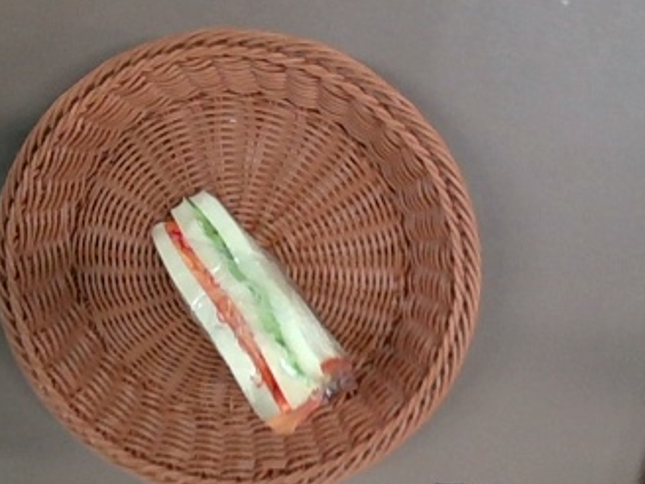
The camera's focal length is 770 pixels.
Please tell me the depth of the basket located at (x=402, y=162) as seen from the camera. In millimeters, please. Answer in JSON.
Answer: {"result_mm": 449}
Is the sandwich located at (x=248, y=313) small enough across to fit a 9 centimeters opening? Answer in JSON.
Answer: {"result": true}
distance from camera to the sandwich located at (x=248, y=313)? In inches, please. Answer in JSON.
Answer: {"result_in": 16.6}
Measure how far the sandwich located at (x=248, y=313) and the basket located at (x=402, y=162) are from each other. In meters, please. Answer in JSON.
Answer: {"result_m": 0.128}
